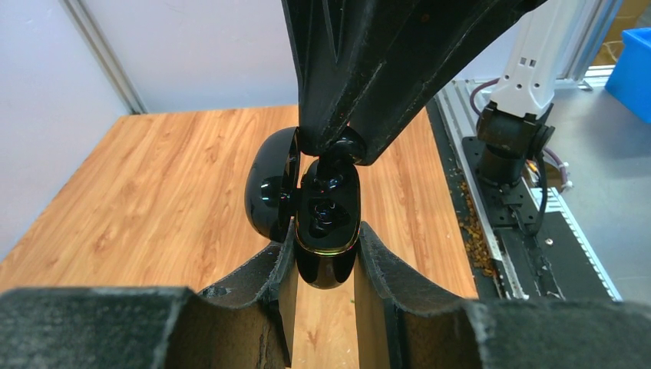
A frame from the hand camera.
### Distance of the black charging case seen at (x=327, y=223) from the lens in m? Round it.
Approximately 0.11 meters.

### Give the depth of the earbud seen at (x=338, y=151) relative to the camera. Answer in m. Round it.
Approximately 0.13 meters.

### Give the depth of the surface at (x=185, y=204) relative to the camera. Answer in m. Round it.
Approximately 0.56 meters.

### What's the depth to the surface at (x=388, y=116) in m? Round it.
Approximately 0.12 meters.

### For the log: distance between the earbud seen at (x=338, y=151) and the black charging case seen at (x=327, y=223) in m? Round it.
Approximately 0.03 meters.

### Which object lies further away from the lens, the surface at (x=310, y=338) or the surface at (x=111, y=211)?
The surface at (x=111, y=211).

### Estimate the true distance between the surface at (x=185, y=204) and the surface at (x=310, y=338). Answer in m. Round it.
Approximately 0.32 meters.

